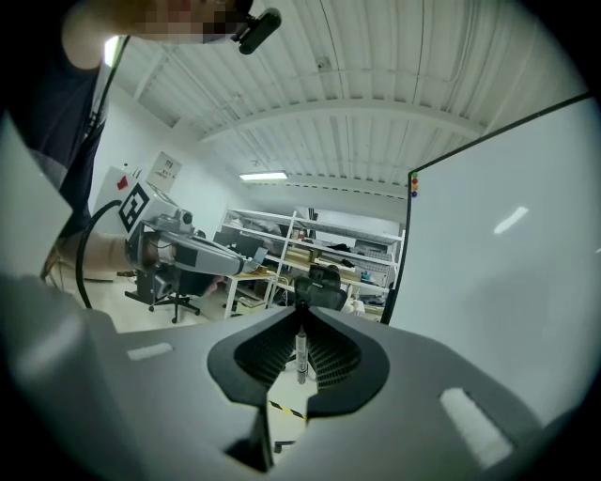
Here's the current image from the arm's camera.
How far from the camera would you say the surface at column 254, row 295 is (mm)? 2404 mm
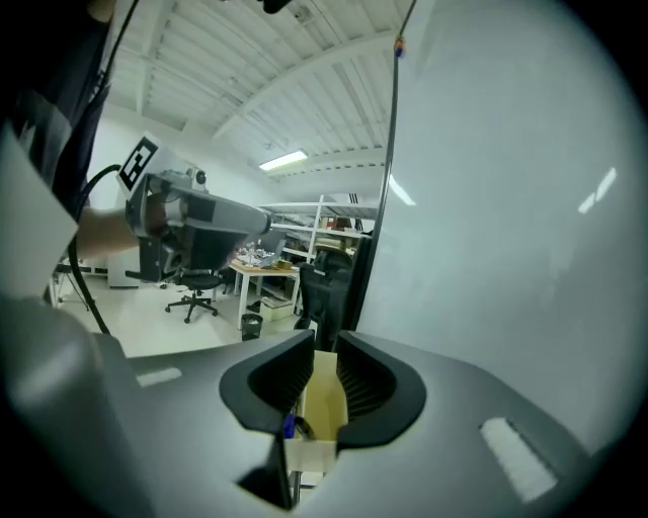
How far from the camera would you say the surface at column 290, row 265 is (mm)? 2126 mm
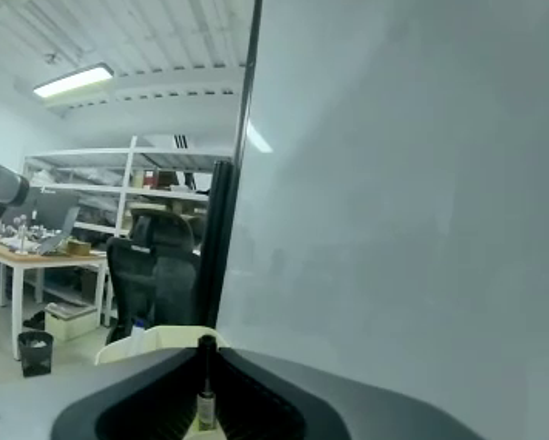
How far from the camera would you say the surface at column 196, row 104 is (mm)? 2625 mm
